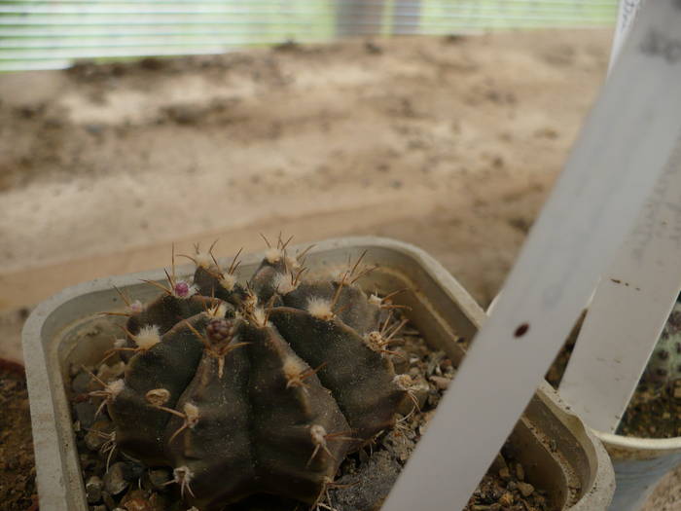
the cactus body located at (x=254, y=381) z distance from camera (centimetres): 12.7
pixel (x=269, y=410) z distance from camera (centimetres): 12.6
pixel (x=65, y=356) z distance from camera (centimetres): 15.7
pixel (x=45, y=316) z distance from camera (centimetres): 15.2
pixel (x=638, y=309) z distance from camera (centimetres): 15.0
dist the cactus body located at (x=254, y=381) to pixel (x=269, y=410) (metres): 0.004
